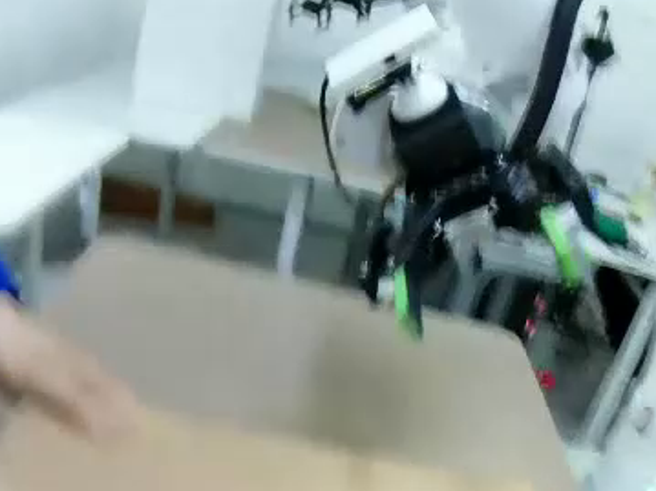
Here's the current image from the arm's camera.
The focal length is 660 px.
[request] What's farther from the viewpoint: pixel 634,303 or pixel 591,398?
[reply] Pixel 591,398
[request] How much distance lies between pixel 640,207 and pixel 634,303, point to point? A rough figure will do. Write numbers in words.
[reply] Thirty-five centimetres
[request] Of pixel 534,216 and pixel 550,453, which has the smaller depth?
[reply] Pixel 534,216
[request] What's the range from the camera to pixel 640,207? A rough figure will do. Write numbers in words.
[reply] Two hundred fourteen centimetres
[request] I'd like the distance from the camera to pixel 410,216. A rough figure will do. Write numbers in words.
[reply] Forty-two centimetres
